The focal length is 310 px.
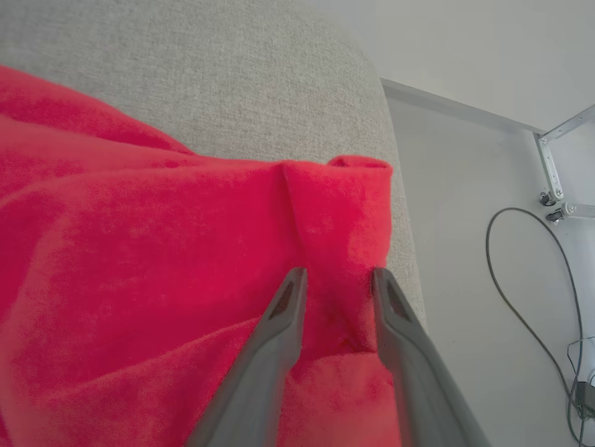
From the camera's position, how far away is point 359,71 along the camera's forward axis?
0.935 ft

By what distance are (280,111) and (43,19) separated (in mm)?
145

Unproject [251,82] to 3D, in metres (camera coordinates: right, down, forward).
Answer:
(-0.032, -0.101, 0.224)

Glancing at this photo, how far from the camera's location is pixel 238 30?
0.785 feet

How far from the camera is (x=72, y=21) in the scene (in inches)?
7.46

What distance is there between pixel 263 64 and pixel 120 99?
105 mm

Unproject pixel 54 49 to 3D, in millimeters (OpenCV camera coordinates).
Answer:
(-135, -97, 179)

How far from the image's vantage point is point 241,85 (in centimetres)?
21.9

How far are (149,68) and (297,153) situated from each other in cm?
10.4

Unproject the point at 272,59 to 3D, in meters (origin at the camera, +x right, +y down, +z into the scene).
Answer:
(-0.019, -0.129, 0.242)

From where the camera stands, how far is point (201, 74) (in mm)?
209

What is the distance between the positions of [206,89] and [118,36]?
0.196 feet

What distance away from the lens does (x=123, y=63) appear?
19.1cm

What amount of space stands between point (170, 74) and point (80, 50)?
0.048 meters

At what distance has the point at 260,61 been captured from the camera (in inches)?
9.29

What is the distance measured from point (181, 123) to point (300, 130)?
0.079 meters

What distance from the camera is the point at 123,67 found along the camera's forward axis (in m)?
0.190

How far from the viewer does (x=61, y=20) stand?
187mm
